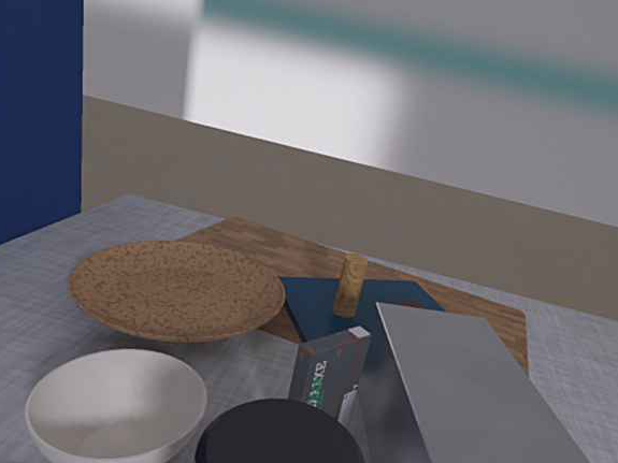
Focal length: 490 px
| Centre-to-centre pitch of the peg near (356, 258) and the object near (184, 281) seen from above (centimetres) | 17.3cm |
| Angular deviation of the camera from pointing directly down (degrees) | 70 deg |
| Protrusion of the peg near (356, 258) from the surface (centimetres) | 6.6cm |
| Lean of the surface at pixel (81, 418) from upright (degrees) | 42 deg |
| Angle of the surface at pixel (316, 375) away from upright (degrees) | 0 deg |
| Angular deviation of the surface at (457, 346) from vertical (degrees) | 90 deg |
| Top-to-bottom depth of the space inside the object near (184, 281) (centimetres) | 2.0cm |
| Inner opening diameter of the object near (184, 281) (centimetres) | 20.6cm |
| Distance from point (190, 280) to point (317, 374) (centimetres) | 26.6cm |
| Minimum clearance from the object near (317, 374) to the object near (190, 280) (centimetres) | 10.6cm |
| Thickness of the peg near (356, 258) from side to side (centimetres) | 2.5cm |
